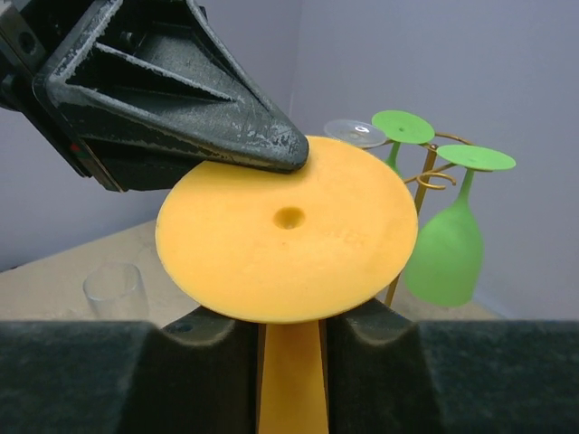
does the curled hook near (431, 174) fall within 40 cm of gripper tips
Yes.
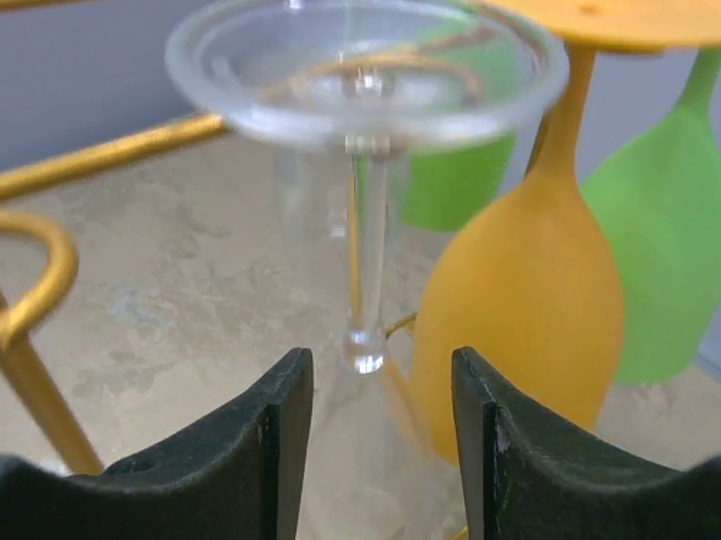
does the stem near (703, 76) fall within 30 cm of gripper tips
Yes.
